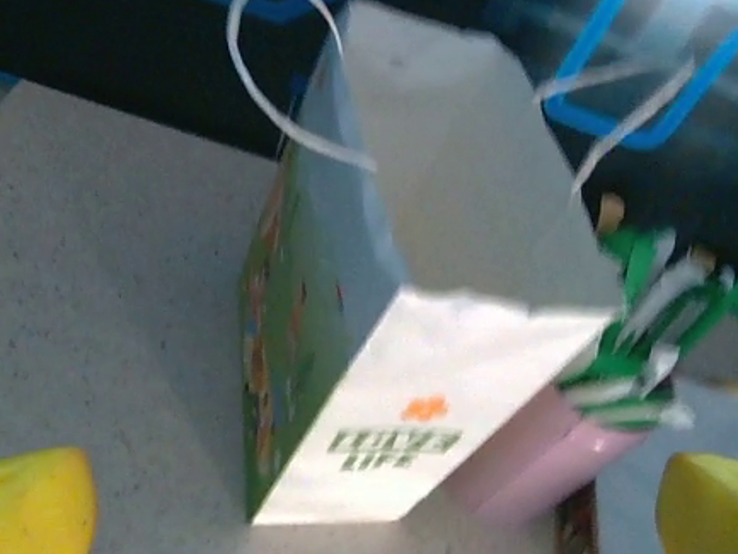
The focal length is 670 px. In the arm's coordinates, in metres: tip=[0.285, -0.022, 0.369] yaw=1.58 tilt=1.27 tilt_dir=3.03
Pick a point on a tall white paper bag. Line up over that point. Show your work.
Tall white paper bag: pixel (416, 295)
Where the gripper would land: below the picture
Error right in the picture ≈ 0.052 m
Error up in the picture ≈ 0.125 m
Picture right, in the arm's axes = (cos(yaw), sin(yaw)) = (cos(1.58), sin(1.58)) = (-0.009, 1.000)
Picture up, in the arm's axes = (-sin(yaw), cos(yaw)) = (-1.000, -0.009)
Move = error right * picture right + error up * picture up = 0.052 * (-0.009, 1.000) + 0.125 * (-1.000, -0.009) = (-0.125, 0.051) m
Goal = tip + move = (0.285, -0.022) + (-0.125, 0.051) = (0.160, 0.029) m
Distance to move = sqrt((-0.125)^2 + 0.051^2) = 0.135 m
Lined up to begin with (within 0.02 m)? 0.135 >= 0.02, so no
